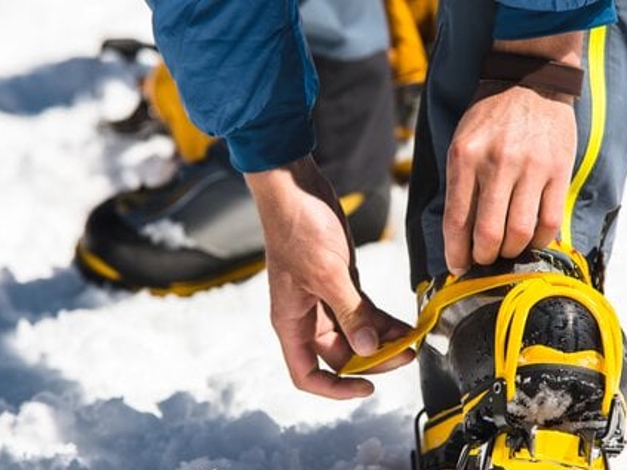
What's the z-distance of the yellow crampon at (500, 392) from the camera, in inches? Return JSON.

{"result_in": 47.2}

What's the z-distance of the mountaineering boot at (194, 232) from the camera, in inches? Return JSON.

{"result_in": 71.7}

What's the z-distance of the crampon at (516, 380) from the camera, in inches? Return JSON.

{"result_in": 47.0}

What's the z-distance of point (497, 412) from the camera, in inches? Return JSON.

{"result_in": 47.3}

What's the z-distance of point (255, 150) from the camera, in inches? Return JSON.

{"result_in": 50.8}

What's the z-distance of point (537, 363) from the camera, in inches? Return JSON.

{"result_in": 46.9}

